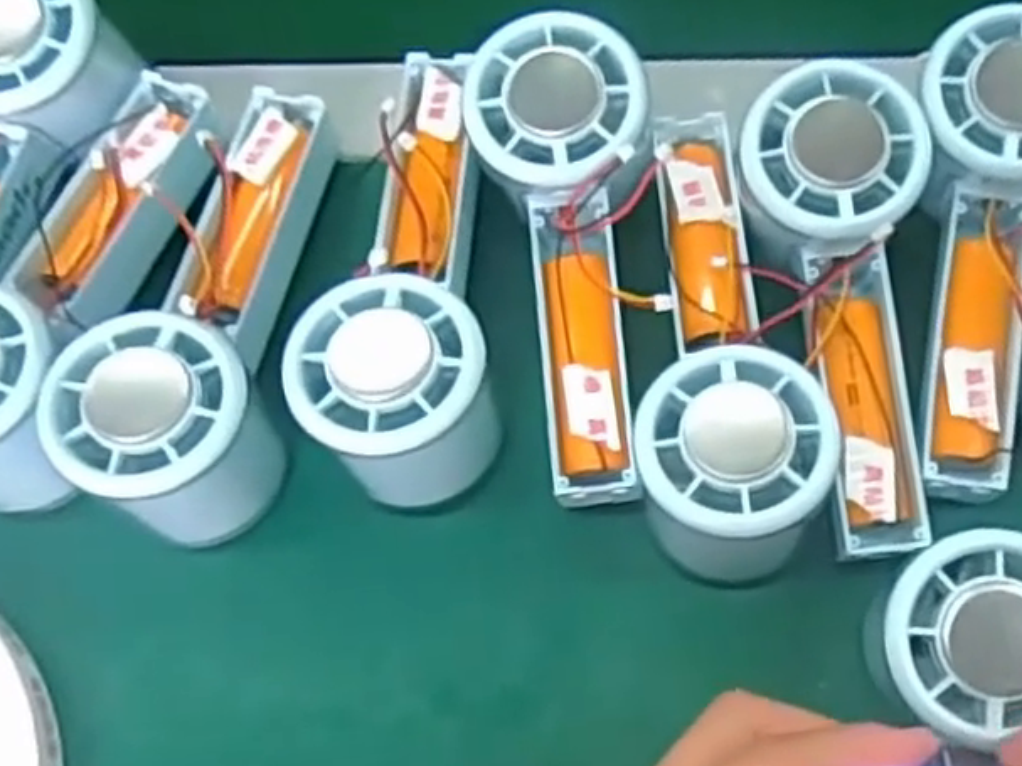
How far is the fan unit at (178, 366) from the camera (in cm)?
37.1
